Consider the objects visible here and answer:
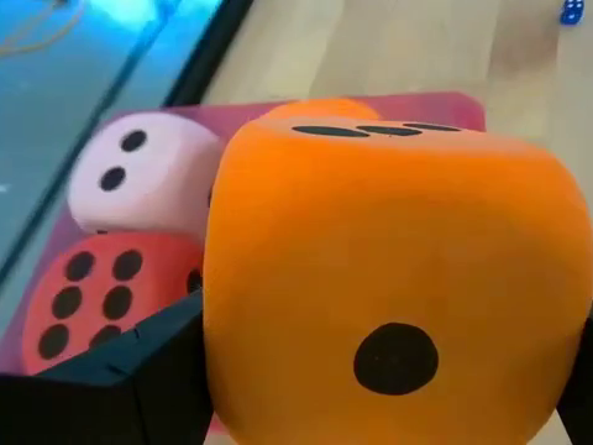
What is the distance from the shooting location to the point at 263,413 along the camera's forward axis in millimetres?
77

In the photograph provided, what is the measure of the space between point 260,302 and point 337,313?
0.046 feet

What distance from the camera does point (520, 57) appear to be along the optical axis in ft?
0.965

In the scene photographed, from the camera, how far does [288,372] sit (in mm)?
74

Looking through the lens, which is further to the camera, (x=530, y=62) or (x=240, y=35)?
(x=240, y=35)

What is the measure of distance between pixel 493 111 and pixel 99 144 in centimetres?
26.9

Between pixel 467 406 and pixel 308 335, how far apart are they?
0.114 ft

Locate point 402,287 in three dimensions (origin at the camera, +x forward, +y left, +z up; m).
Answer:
(0.069, -0.019, -0.011)

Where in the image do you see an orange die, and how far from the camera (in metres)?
[397, 272], 0.068 metres

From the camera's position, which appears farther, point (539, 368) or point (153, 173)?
point (153, 173)

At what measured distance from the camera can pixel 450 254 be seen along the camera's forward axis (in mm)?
67

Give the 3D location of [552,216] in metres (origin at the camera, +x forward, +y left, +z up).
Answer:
(0.066, -0.045, 0.001)

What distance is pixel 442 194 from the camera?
0.066 m

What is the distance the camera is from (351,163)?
6.8 cm

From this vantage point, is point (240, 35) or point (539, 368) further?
point (240, 35)

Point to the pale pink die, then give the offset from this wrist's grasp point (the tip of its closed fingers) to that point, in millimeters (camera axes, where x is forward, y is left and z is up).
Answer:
(137, 167), offset (128, 110, 51)

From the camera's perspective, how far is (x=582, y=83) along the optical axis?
0.885ft

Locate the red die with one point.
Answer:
(108, 297)

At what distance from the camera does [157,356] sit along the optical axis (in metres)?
0.068
